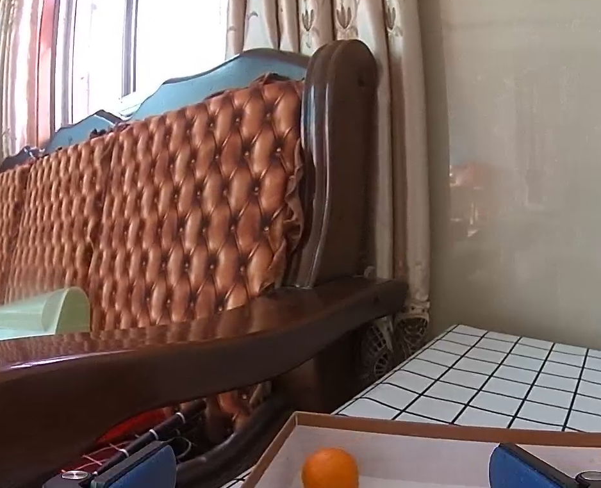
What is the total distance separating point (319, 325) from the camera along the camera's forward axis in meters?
0.473

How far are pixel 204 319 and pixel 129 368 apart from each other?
0.533 ft

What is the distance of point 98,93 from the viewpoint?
1.603 metres

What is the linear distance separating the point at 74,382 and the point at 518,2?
0.691 metres

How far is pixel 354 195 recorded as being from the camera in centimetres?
63.1

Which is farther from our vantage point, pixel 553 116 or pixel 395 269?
pixel 395 269

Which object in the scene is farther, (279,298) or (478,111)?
(478,111)

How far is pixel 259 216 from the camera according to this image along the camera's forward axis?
0.609 meters

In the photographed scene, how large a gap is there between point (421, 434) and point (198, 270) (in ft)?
1.444

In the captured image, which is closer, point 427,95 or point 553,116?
point 553,116

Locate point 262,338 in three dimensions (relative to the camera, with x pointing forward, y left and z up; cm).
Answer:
(41.1, 3.4, -8.2)

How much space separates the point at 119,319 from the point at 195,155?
0.296m

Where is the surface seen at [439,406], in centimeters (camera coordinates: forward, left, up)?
(40.2, -12.6, -14.5)

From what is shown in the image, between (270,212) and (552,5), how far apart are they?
19.25 inches

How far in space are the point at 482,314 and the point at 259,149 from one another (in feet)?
1.272

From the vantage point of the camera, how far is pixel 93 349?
292mm

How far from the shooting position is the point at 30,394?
0.238 metres

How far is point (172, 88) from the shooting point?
0.847 metres

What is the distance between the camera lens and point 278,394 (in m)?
0.566

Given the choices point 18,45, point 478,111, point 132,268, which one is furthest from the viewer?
point 18,45

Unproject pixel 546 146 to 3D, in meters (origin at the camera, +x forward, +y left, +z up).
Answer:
(0.576, -0.324, 0.143)

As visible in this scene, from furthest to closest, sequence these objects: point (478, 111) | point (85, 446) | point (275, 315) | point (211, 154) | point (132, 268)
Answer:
1. point (132, 268)
2. point (211, 154)
3. point (478, 111)
4. point (275, 315)
5. point (85, 446)

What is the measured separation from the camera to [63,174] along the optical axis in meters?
1.025
